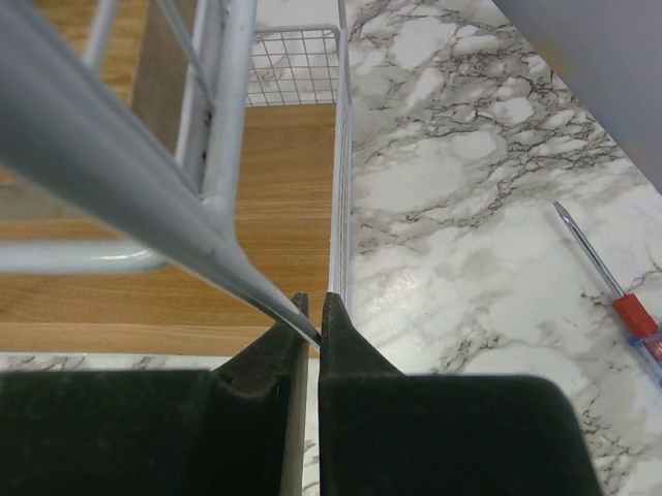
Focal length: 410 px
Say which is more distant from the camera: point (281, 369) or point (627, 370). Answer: Point (627, 370)
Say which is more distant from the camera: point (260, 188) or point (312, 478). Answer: Point (260, 188)
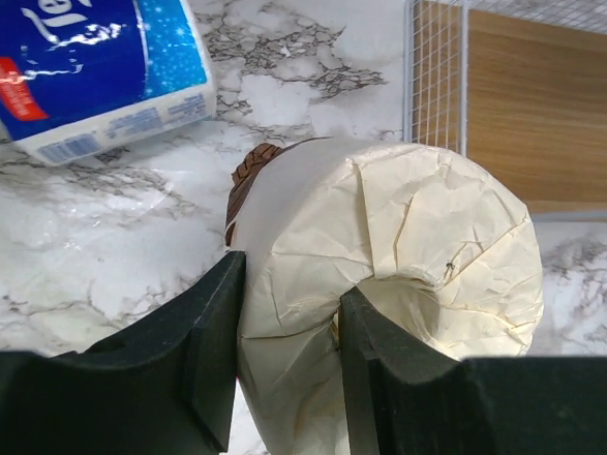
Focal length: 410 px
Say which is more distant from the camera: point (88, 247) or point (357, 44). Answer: Point (357, 44)
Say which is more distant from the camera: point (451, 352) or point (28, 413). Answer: Point (451, 352)
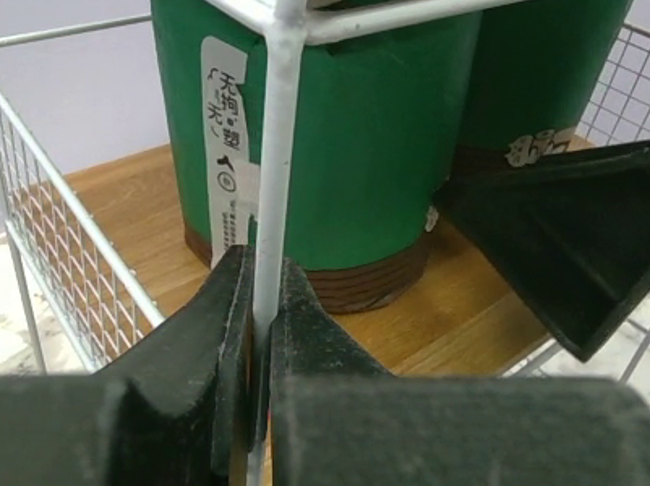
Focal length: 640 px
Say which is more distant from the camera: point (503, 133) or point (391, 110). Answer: Point (503, 133)
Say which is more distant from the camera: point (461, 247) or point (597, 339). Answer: Point (461, 247)
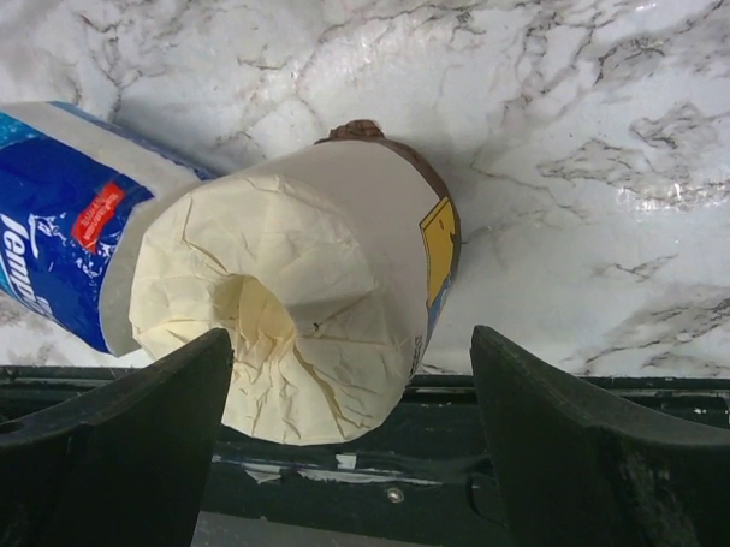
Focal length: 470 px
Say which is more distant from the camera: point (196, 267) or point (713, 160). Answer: Point (713, 160)
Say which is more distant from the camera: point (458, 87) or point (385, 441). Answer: Point (385, 441)
